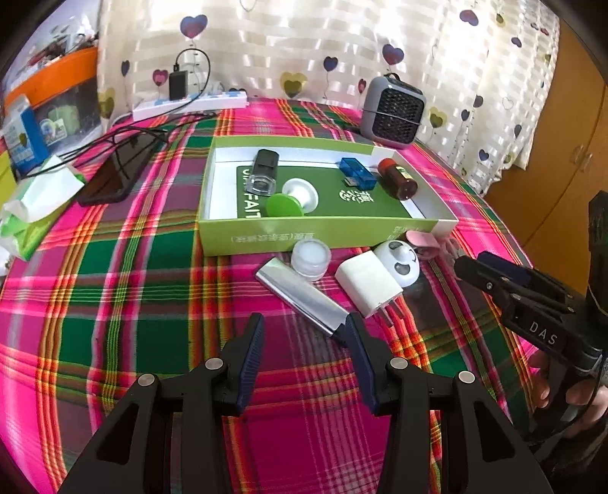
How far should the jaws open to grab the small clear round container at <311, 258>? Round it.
1 in
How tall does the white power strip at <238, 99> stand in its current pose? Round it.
1 in
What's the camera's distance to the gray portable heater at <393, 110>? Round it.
13 in
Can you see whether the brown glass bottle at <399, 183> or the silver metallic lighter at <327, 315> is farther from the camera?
the brown glass bottle
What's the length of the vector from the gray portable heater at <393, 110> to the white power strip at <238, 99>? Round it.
12 in
